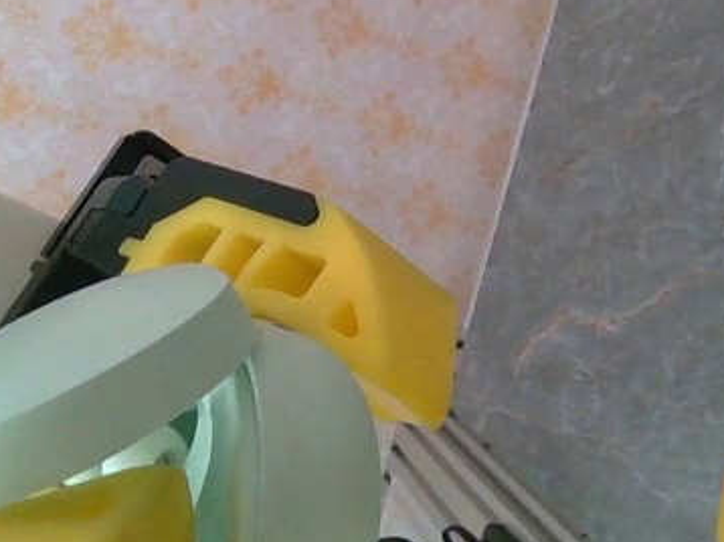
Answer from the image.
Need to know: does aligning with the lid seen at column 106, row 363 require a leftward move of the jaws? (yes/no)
yes
